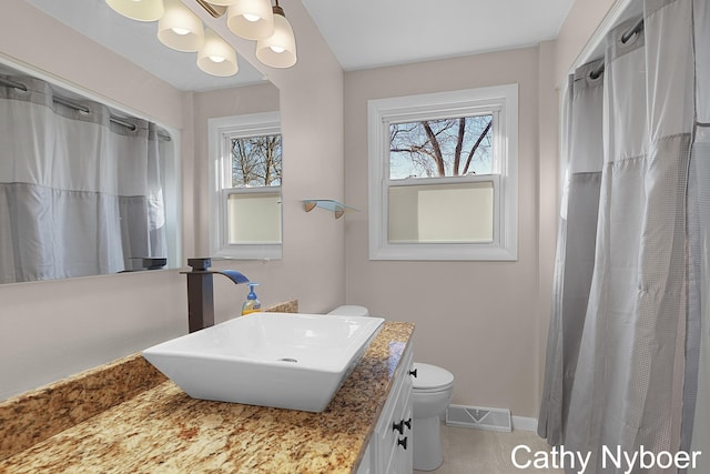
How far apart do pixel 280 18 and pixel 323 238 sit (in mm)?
1248

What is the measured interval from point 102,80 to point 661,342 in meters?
1.76

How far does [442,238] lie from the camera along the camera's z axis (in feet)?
8.23

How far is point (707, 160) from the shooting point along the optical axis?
1.04 meters

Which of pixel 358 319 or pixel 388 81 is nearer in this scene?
pixel 358 319

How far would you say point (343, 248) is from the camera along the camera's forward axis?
2.59m

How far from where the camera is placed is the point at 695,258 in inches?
41.5

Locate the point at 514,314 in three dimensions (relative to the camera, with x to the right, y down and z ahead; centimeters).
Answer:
(106, 52, 233)

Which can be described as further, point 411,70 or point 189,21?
point 411,70

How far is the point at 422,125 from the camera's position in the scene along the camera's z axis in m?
2.57

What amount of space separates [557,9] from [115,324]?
2527 millimetres

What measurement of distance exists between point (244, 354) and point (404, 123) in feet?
6.93

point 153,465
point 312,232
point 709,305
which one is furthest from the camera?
point 312,232

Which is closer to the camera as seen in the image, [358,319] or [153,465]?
[153,465]

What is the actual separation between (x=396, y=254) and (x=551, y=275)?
3.29ft

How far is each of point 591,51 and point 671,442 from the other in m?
1.69

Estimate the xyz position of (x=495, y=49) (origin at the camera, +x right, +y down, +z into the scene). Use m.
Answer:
(0.93, -1.25, 2.32)

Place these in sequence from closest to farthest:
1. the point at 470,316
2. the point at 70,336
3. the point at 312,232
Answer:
the point at 70,336 < the point at 312,232 < the point at 470,316

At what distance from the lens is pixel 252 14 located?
1.05 meters

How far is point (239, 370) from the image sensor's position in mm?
691

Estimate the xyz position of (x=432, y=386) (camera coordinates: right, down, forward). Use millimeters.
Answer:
(411, 798, 1858)

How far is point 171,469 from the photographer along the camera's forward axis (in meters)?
0.56

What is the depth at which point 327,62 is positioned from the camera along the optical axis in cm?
228
